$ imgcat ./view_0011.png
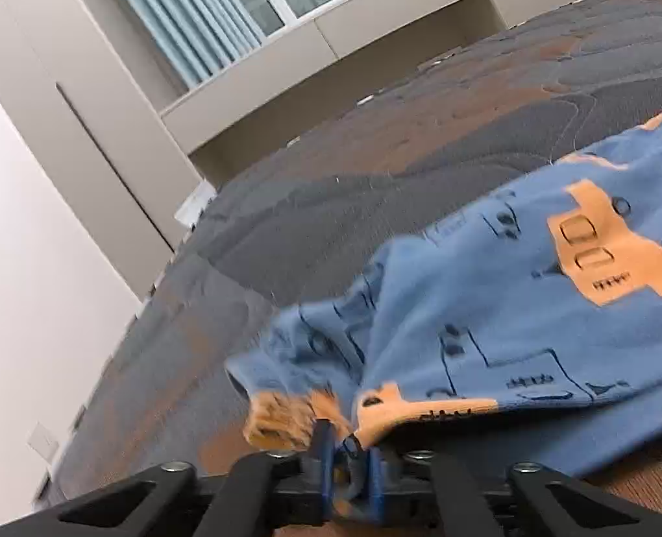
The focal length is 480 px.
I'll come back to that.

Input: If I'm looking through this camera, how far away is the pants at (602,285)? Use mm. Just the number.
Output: 172
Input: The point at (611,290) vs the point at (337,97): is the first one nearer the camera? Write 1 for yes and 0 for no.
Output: 1
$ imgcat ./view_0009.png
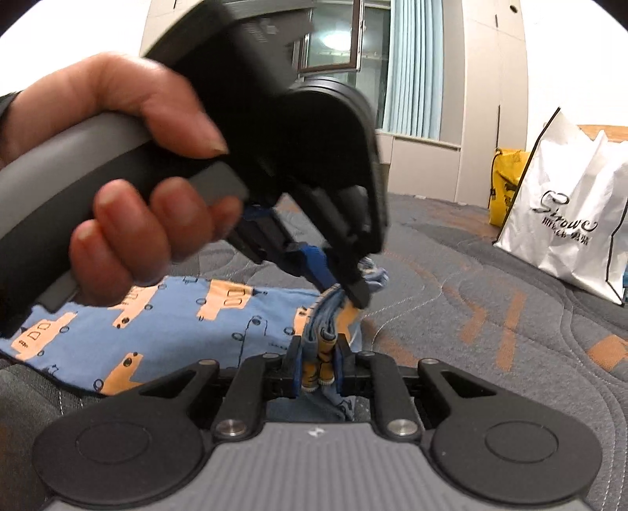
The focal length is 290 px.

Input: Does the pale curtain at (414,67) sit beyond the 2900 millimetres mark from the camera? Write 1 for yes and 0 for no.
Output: 0
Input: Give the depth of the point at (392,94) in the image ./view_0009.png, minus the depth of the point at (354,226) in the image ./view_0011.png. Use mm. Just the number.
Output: 1446
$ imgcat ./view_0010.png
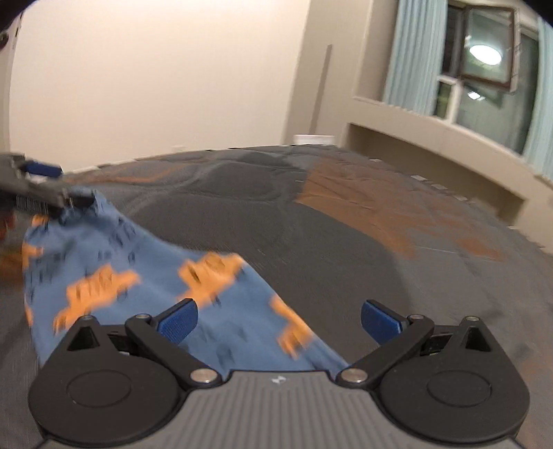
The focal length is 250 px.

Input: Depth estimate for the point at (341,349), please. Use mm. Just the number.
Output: 212
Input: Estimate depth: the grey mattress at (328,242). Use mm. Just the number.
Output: 382
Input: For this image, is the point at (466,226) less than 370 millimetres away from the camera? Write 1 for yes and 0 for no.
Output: 0
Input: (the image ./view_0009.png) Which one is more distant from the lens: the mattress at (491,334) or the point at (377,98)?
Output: point at (377,98)
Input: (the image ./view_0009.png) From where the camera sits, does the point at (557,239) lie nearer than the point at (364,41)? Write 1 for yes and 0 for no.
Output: 1
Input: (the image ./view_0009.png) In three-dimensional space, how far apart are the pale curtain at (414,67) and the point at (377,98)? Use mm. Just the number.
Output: 555
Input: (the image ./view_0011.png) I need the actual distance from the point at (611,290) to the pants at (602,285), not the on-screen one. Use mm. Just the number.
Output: 5
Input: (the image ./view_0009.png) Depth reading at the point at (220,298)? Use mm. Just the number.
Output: 255
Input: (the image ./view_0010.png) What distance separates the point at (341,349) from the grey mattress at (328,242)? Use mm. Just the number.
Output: 195
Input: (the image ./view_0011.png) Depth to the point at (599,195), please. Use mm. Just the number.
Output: 203
